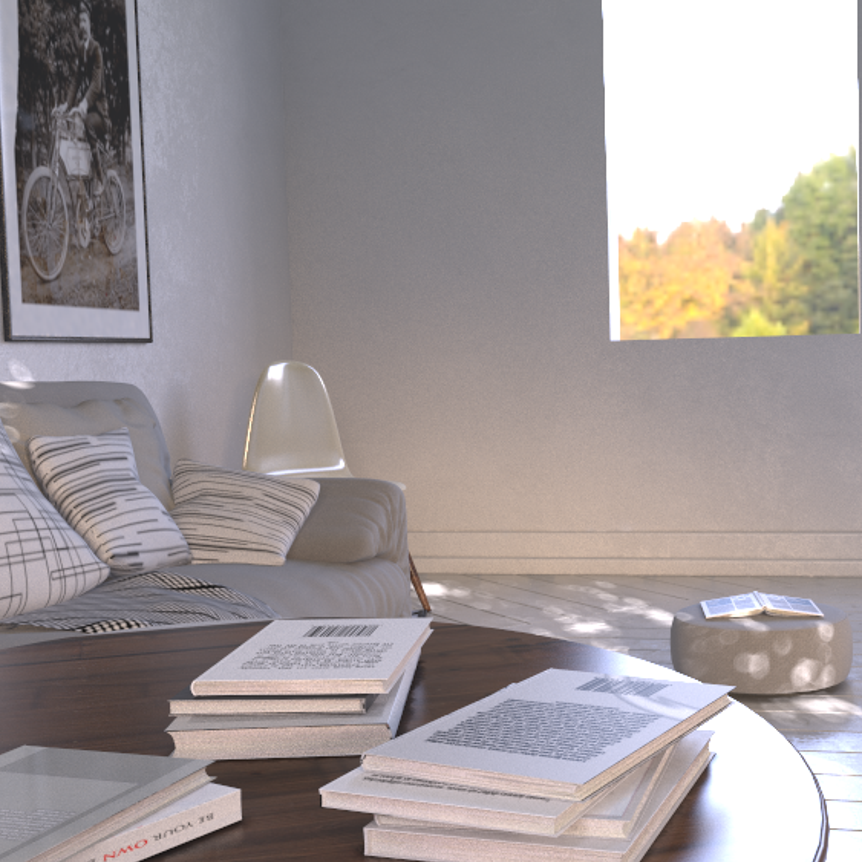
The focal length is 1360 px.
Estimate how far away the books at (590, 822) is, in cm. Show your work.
Opposite edges: (377, 820), (708, 737)
Physical span ≈ 20.0 cm
Span in pixels = √((708 − 377)² + (820 − 737)²) = 341 px
Depth = focal length × physical span ÷ span in pixels = 1360 × 20.0 ÷ 341 = 79.8 cm
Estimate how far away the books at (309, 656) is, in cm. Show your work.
Opposite edges: (191, 690), (429, 620)
Physical span ≈ 18.7 cm
Span in pixels = √((429 − 191)² + (690 − 620)²) = 248 px
Depth = focal length × physical span ÷ span in pixels = 1360 × 18.7 ÷ 248 = 102.5 cm
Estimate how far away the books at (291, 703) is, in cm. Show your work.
Opposite edges: (169, 702), (375, 702)
Physical span ≈ 15.7 cm
Span in pixels = 375 − 169 = 206 px
Depth = focal length × physical span ÷ span in pixels = 1360 × 15.7 ÷ 206 = 103.7 cm
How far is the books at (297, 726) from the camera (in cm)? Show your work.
Opposite edges: (174, 755), (407, 696)
Physical span ≈ 18.2 cm
Span in pixels = √((407 − 174)² + (755 − 696)²) = 240 px
Depth = focal length × physical span ÷ span in pixels = 1360 × 18.2 ÷ 240 = 103.1 cm
